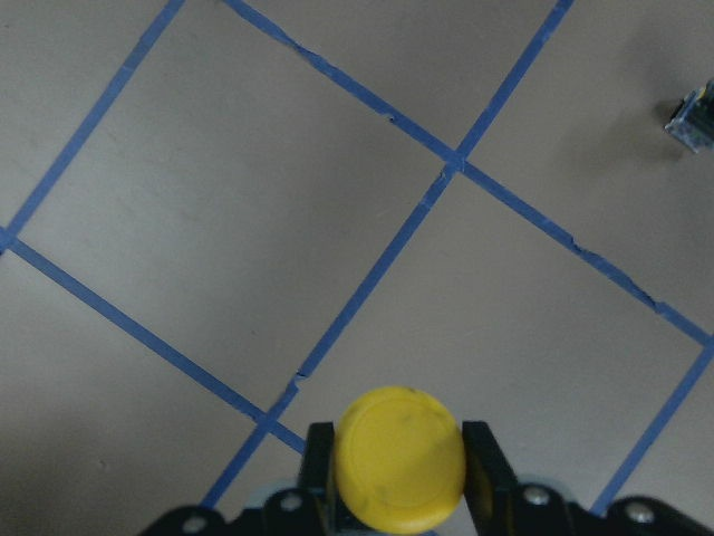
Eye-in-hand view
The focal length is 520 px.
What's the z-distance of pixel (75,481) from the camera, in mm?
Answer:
386 mm
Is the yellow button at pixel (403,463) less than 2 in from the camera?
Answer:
Nope
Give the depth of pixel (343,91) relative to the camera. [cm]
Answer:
38.6 cm
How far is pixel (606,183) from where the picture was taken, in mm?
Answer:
387 mm
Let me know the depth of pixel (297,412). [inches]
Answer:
15.2 in
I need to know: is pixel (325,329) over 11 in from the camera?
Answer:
Yep
